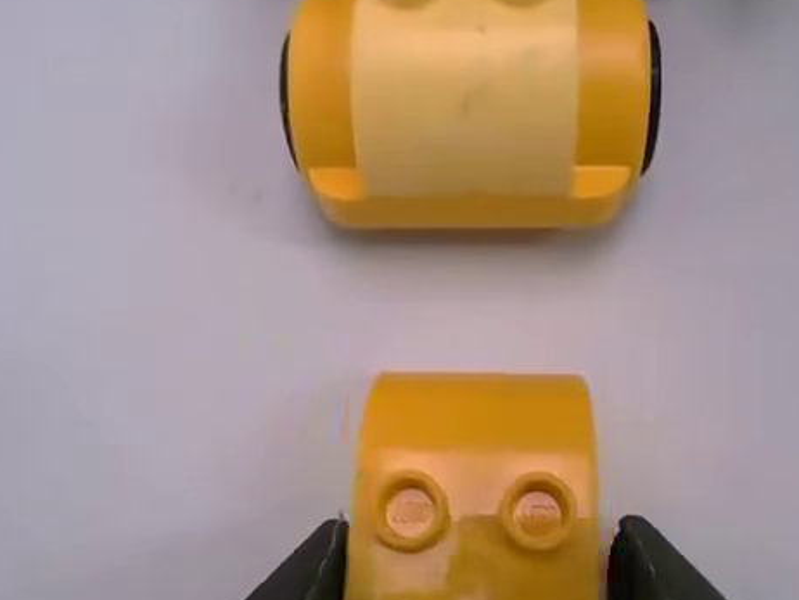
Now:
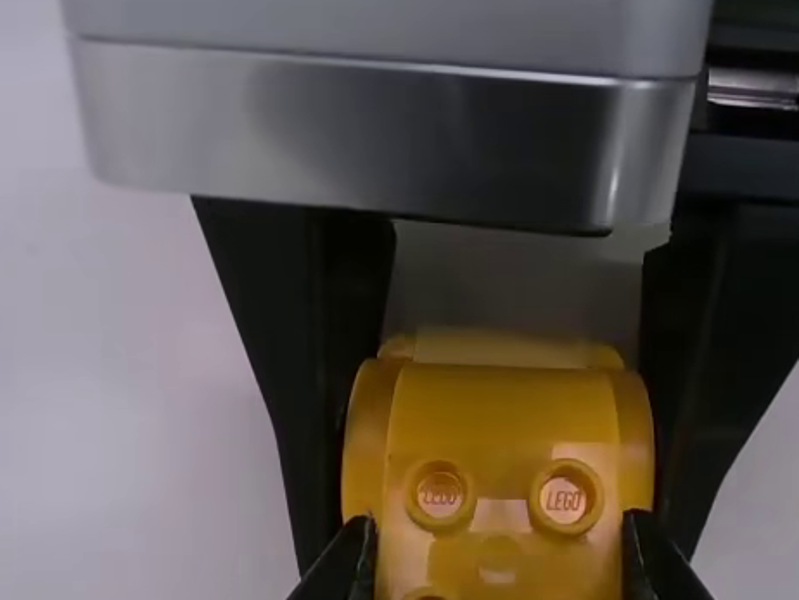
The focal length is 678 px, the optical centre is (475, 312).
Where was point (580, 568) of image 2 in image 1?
moved
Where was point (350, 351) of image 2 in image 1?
moved
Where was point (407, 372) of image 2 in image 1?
moved
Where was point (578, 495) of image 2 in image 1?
moved
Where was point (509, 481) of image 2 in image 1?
moved
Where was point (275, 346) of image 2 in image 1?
moved
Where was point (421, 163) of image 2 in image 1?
moved
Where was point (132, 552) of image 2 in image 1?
[99, 109]
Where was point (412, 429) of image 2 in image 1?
moved
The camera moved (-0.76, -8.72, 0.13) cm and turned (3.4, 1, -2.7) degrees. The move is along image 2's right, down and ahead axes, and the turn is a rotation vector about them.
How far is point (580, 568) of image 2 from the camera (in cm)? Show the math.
Same point in image 1: it moved, so can't triangulate
Depth ≈ 8.5 cm
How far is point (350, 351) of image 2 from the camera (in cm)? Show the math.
Same point in image 1: it moved, so can't triangulate
Depth ≈ 12.5 cm
